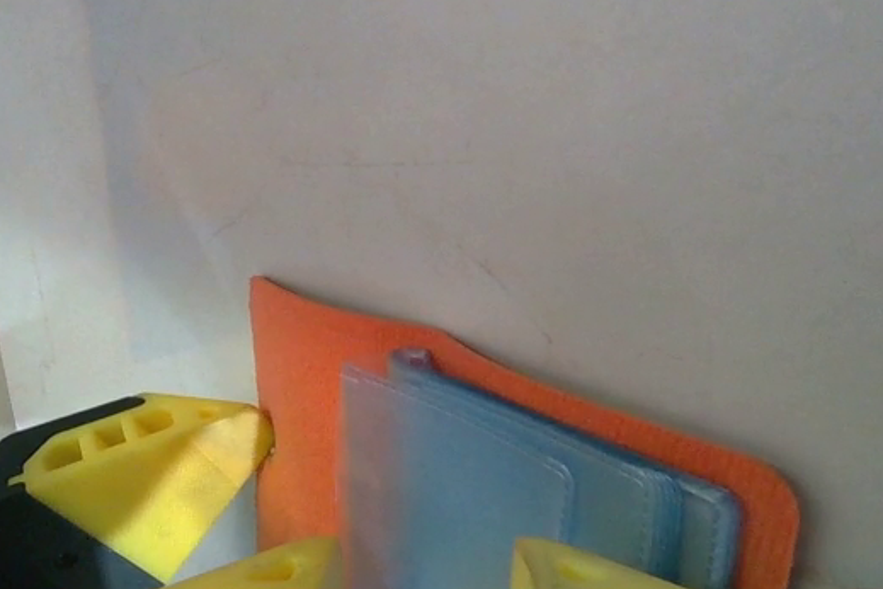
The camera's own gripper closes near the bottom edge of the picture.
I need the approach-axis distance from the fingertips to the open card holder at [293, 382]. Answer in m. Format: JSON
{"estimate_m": 0.082}
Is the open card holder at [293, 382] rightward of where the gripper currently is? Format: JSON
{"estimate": false}
